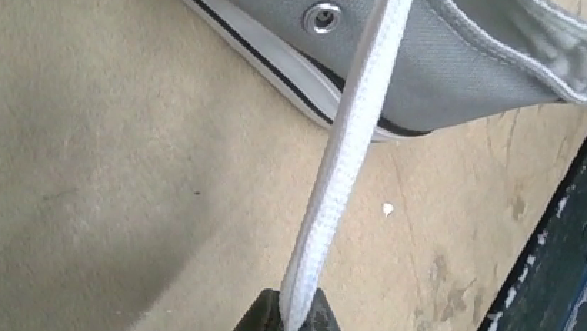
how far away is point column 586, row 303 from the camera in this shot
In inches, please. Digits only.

14.2

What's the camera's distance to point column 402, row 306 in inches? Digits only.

9.4

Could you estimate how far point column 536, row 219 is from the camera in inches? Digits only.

12.6

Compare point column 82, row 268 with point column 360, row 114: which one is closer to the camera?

point column 360, row 114

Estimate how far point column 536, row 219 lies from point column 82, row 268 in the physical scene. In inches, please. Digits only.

9.8

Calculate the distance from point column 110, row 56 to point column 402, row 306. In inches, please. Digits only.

5.9

